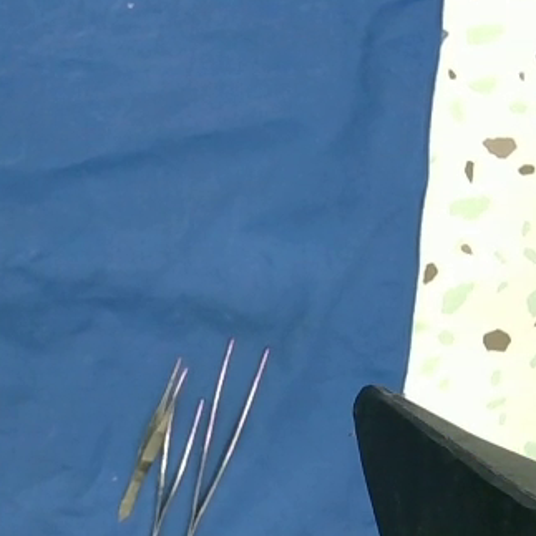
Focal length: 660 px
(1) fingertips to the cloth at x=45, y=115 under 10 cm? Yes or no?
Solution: no
